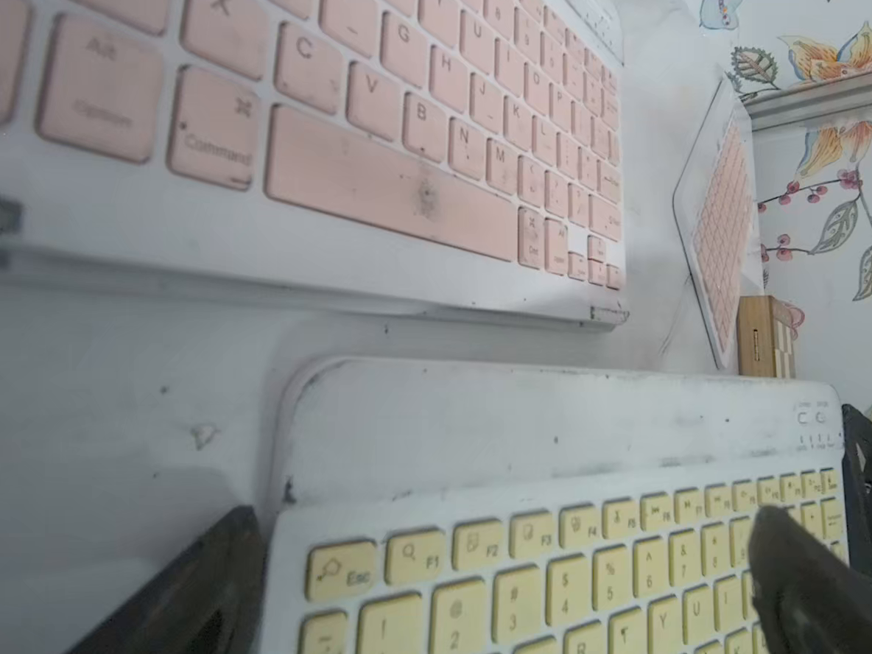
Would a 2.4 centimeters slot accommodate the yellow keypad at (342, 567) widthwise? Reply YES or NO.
YES.

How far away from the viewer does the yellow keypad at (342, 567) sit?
Somewhere near 10.1 centimeters.

